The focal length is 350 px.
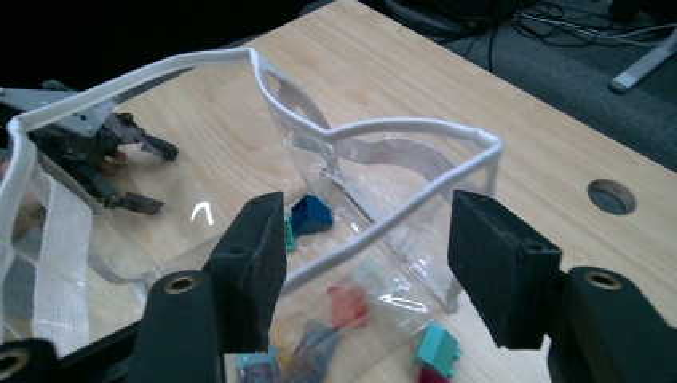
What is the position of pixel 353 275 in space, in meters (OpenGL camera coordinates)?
(0.017, -0.082, -0.346)

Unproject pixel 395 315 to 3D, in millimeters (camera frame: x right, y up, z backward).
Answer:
(54, -114, -322)

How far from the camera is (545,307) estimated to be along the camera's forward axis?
72 millimetres

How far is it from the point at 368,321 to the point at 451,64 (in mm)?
405

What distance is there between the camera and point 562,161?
16.33 inches

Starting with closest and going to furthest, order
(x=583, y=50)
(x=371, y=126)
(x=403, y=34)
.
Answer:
(x=371, y=126) → (x=403, y=34) → (x=583, y=50)

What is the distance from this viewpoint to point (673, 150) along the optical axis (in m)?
1.23

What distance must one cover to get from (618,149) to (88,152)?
60.5 cm

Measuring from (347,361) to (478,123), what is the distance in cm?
33.5

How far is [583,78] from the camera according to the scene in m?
1.46

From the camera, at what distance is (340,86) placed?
507 millimetres

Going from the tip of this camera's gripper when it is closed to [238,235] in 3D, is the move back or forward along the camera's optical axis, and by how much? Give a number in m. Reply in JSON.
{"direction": "back", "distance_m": 0.033}

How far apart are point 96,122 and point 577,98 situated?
164.0 cm

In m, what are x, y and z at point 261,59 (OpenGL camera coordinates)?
(-0.050, 0.087, -0.227)

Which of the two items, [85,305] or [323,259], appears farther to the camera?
[85,305]

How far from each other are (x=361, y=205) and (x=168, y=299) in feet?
1.08

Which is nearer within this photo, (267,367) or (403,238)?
(267,367)

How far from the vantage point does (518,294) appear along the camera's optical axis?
0.238ft

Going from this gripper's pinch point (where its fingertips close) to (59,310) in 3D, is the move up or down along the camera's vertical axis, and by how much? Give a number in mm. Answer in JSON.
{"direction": "down", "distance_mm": 58}

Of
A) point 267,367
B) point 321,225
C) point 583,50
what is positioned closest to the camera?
point 267,367

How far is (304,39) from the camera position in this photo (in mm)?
581

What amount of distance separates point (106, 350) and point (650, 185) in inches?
20.36

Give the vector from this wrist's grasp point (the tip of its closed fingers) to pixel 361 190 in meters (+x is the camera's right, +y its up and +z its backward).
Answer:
(0.019, 0.011, -0.290)

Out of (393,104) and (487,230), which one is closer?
(487,230)

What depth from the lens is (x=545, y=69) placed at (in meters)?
1.50

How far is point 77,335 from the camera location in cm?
19.1

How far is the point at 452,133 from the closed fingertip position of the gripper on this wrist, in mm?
95
